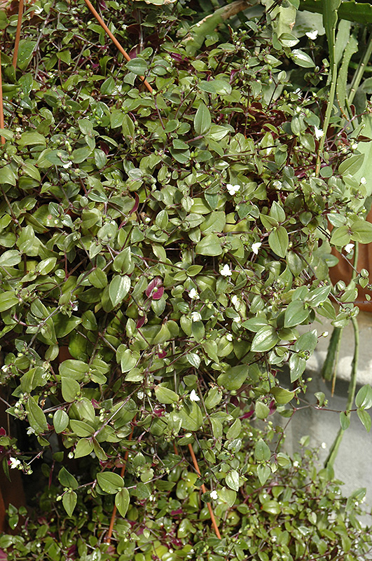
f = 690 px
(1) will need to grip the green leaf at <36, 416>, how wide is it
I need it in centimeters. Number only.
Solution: 1.5
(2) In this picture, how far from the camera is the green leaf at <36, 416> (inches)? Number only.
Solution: 23.9
